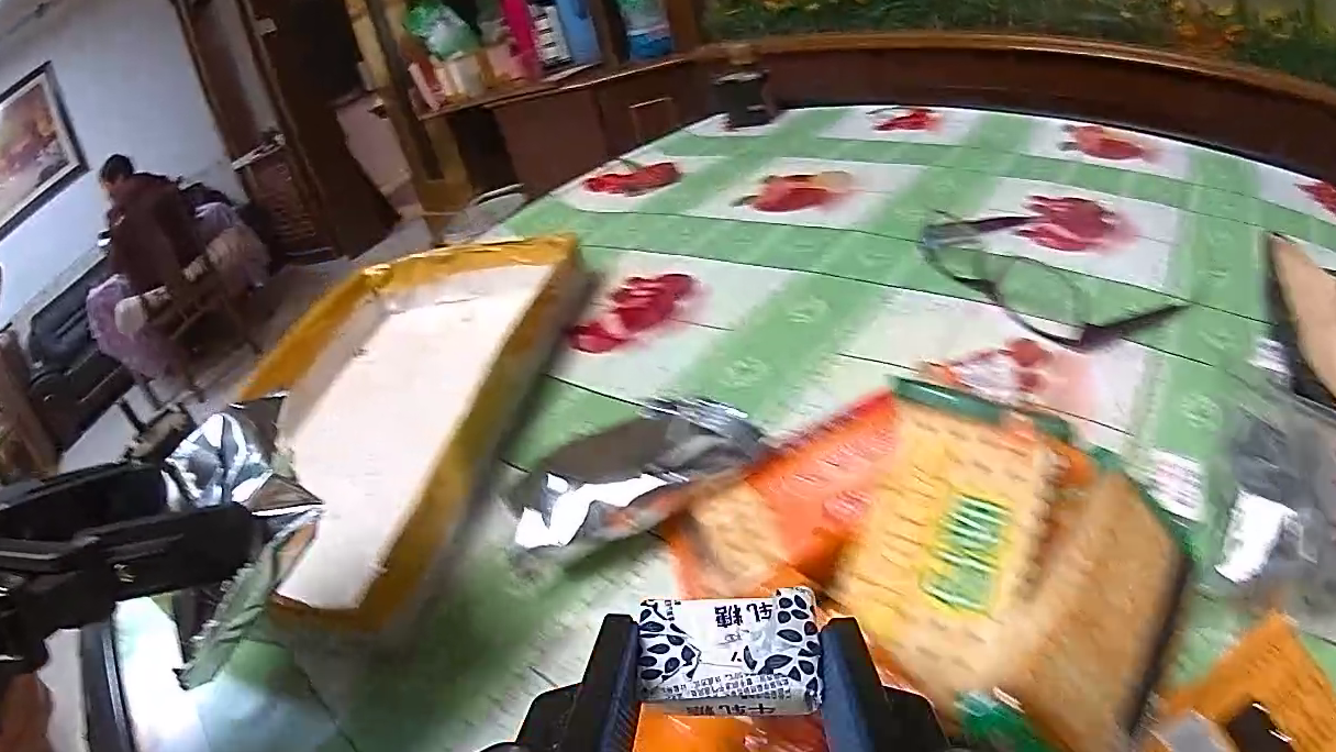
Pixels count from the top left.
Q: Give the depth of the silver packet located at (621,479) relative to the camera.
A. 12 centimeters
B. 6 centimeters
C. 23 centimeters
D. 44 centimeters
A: C
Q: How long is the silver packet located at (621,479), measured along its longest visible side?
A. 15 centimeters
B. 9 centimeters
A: B
